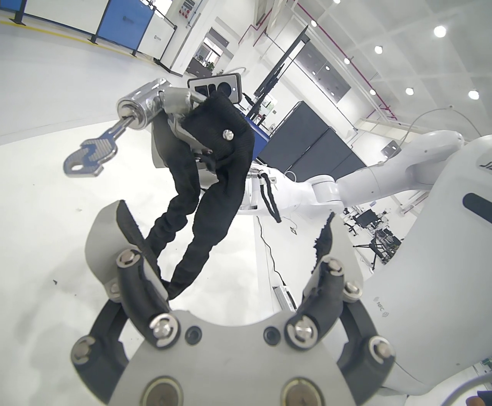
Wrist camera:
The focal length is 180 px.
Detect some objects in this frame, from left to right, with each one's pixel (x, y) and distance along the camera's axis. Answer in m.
- blue cabinet: [124, 22]; 3.247 m
- dark gray partition panel: [303, 144]; 3.657 m

